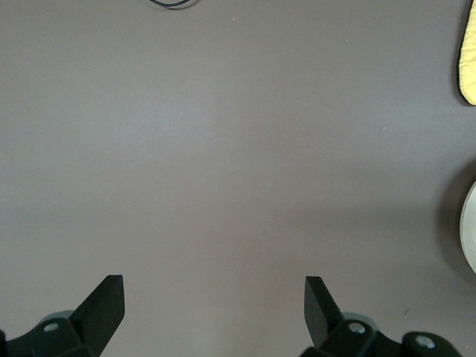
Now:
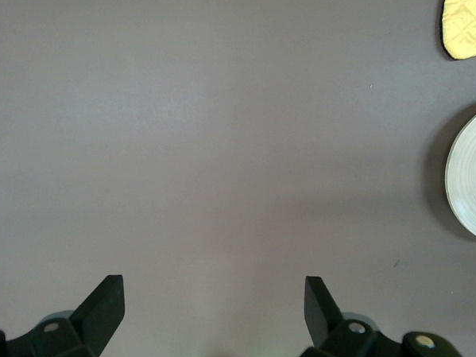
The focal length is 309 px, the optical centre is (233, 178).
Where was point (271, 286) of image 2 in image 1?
[273, 327]
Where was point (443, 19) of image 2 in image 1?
[460, 65]
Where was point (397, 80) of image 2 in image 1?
[412, 124]
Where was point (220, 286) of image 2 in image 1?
[221, 323]
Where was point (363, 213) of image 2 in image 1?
[372, 257]
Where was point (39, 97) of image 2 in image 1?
[52, 124]
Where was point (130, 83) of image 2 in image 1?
[142, 114]
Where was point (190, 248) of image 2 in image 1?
[192, 282]
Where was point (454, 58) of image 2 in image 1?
[471, 104]
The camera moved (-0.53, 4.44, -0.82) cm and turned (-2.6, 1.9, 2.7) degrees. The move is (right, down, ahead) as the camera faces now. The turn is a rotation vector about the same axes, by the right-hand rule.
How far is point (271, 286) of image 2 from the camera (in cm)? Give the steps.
In image 1: (273, 327)
Lens distortion: small
With the camera's turn undone = (273, 327) rotated by (2.6, -1.9, -2.7) degrees = (268, 308)
Disparity in y = 308 − 286 = 22 px
Pixels from centre = 308 − 178 = 130 px
Depth = (focal length × move down − pixels from centre × move ahead) / disparity = (309 × 4.44 − 130 × (-0.82)) / 22 = (1371.96 − (-106.6)) / 22 = 1478.56 / 22 = 67.2 cm
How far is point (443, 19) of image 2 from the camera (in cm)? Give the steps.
In image 1: (460, 65)
Lens distortion: small
With the camera's turn undone = (460, 65) rotated by (2.6, -1.9, -2.7) degrees = (443, 41)
Disparity in y = 41 − 19 = 22 px
Pixels from centre = 41 − 178 = -137 px
Depth = (focal length × move down − pixels from centre × move ahead) / disparity = (309 × 4.44 − (-137) × (-0.82)) / 22 = (1371.96 − 112.34) / 22 = 1259.62 / 22 = 57.3 cm
